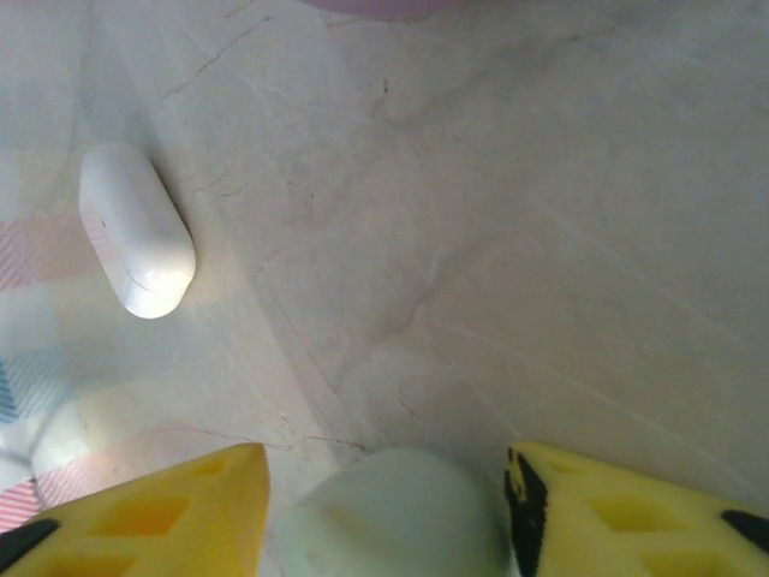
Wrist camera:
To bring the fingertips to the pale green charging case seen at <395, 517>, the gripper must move 0.2 cm right, 0.4 cm down and 0.8 cm back.
